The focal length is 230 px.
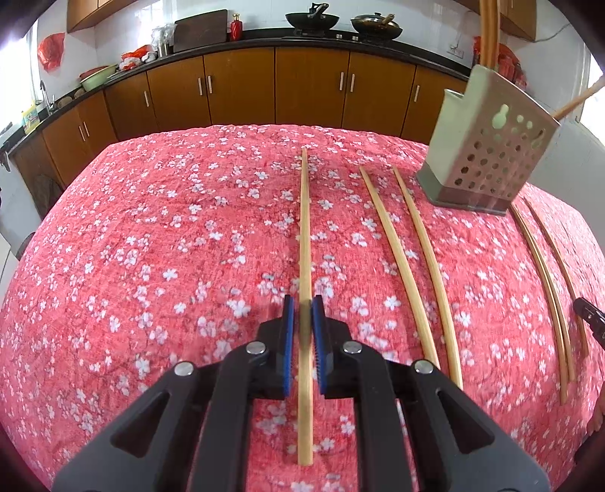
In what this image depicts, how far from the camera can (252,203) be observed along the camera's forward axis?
178 mm

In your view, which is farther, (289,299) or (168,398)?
(289,299)

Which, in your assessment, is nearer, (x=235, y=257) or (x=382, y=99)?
(x=235, y=257)

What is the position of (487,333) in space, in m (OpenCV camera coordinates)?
(0.127, 0.059, 0.112)

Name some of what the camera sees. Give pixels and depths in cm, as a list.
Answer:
- pink flowered tablecloth (151,246): 14.7 cm
- beige perforated plastic utensil holder (488,159): 14.5 cm
- long pale wooden chopstick (304,235): 15.3 cm

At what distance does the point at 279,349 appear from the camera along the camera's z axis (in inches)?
2.94

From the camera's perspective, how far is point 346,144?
0.250m

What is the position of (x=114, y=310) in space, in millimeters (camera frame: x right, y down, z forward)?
(-124, 42, 112)

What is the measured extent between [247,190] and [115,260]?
125mm

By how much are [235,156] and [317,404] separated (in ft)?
0.750

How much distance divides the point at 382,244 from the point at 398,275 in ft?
0.087

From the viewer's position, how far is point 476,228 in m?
0.177

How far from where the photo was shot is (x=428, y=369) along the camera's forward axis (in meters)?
0.060

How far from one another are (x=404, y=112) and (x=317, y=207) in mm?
1278

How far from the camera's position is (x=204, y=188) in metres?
0.191

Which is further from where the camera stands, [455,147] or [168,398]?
[455,147]

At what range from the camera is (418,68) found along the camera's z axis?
0.836 m

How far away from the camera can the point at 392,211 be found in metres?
0.181
